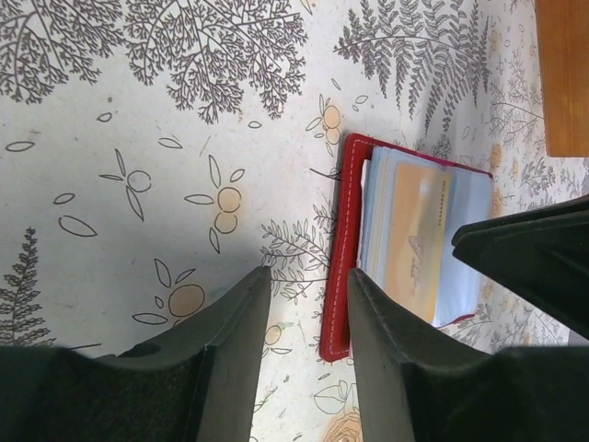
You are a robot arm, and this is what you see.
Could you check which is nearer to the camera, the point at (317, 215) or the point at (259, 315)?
The point at (259, 315).
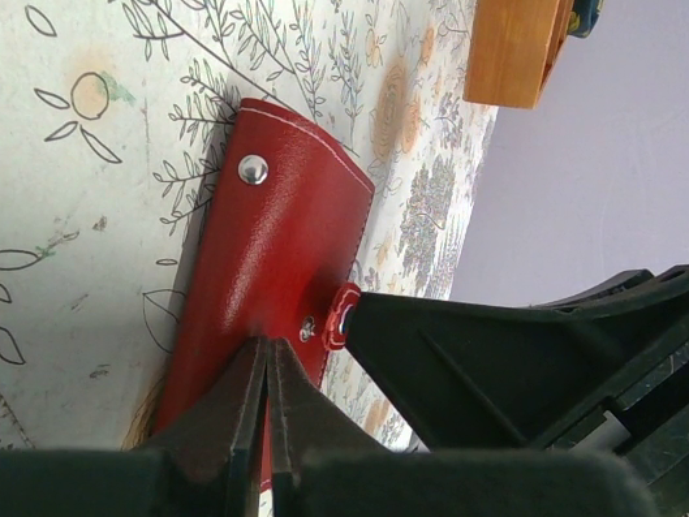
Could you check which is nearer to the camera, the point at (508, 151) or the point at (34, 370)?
The point at (34, 370).
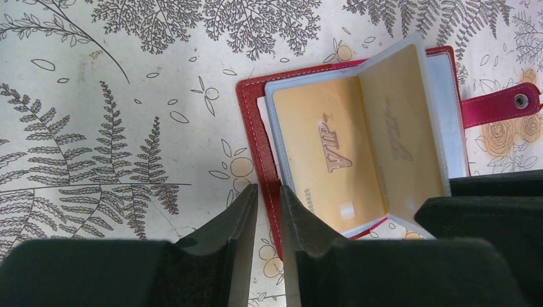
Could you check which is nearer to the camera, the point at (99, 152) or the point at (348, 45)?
The point at (99, 152).
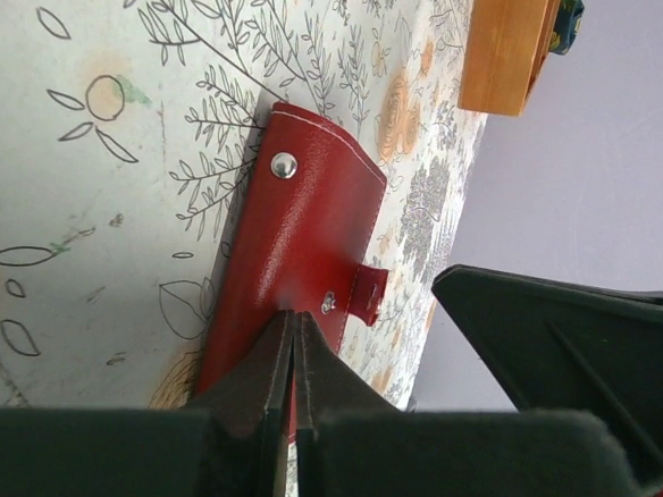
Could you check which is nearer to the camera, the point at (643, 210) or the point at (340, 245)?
The point at (340, 245).
